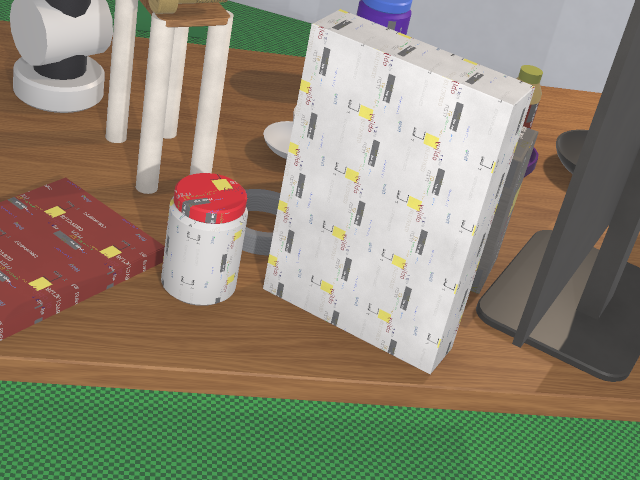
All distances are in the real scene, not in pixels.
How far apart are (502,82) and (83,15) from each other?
1.945 feet

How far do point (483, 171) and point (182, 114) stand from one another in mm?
566

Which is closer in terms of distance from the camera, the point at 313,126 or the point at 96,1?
the point at 313,126

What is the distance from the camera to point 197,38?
3488 mm

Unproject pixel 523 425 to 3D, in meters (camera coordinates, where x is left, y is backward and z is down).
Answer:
(-0.420, -2.247, 0.383)

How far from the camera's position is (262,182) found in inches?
50.64

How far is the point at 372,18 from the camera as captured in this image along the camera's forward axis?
1428 millimetres

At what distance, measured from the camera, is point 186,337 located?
3.395 ft

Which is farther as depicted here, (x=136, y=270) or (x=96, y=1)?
(x=96, y=1)

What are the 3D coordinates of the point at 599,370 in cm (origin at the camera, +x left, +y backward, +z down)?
(-27.9, -108.9, 13.0)

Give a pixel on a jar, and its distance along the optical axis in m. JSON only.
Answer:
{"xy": [204, 239], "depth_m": 1.025}

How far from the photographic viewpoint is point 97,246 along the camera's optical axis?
1095mm

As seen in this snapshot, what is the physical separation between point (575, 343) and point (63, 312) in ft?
1.687

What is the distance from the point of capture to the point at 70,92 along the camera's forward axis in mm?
1320

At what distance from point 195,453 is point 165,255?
3.396 feet

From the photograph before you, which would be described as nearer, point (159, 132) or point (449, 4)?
point (159, 132)

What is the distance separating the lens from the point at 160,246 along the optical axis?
1114mm

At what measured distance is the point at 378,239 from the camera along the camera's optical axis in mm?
1015
